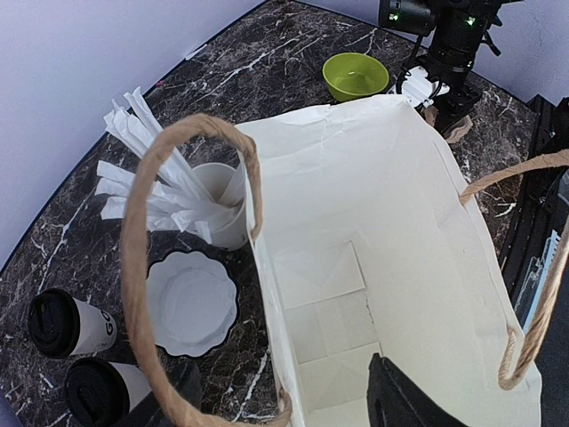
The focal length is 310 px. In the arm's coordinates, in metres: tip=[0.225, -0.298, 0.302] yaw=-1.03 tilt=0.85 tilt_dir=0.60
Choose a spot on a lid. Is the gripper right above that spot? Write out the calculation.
Lid: at (54, 326)
Where the gripper would land: (301, 353)
Offset right in the picture ≈ -0.279 m
Offset up in the picture ≈ 0.009 m
Picture right, in the arm's axes = (cos(yaw), sin(yaw)) = (cos(-1.03), sin(-1.03)) = (0.515, -0.857)
Picture up, in the arm's axes = (-sin(yaw), cos(yaw)) = (0.857, 0.515)
Move = offset right × picture right + offset up × picture up = -0.279 × (0.515, -0.857) + 0.009 × (0.857, 0.515) = (-0.136, 0.244) m
Target = tip + move = (0.225, -0.298) + (-0.136, 0.244) = (0.089, -0.054) m
Distance to move = √((-0.136)² + 0.244²) = 0.279 m
Lined up (within 0.02 m)? 0.279 ≥ 0.02, so no
